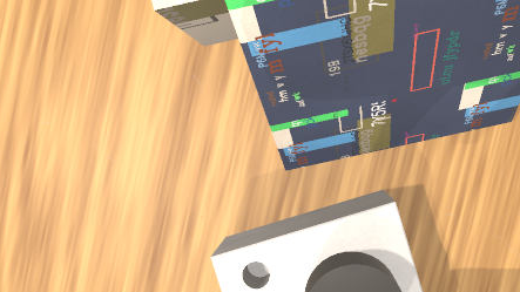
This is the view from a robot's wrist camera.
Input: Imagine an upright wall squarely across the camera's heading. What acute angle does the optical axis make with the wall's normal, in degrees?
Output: 85 degrees
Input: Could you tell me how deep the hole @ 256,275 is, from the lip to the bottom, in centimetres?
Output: 1.6cm
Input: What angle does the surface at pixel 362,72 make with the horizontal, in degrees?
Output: 62 degrees
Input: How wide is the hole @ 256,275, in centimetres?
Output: 0.9cm
